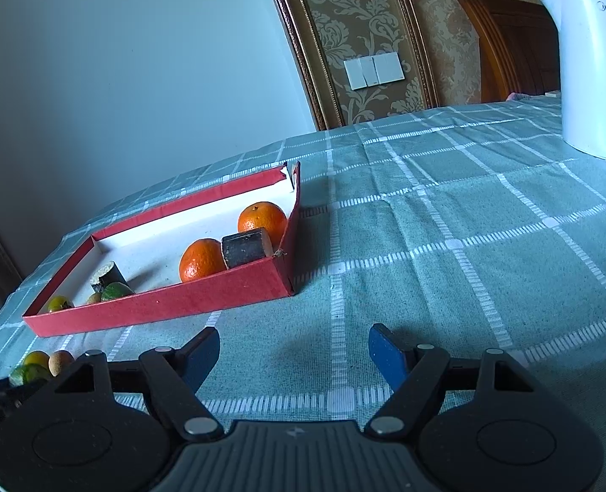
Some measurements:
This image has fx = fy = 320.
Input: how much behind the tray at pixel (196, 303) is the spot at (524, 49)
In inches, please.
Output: Approx. 21.6 inches
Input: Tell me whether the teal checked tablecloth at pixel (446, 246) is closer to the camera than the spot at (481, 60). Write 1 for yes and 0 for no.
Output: 1
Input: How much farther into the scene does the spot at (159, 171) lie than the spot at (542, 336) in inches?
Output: Approx. 29.6 inches
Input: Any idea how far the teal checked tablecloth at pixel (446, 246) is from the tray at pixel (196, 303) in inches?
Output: Approx. 7.3 inches
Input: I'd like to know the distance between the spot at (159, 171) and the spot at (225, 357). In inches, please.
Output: Approx. 33.5 inches
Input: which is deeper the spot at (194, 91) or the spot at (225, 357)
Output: The spot at (194, 91)
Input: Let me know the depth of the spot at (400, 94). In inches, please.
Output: Approx. 33.1 inches
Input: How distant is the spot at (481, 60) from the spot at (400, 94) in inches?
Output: Approx. 14.7 inches
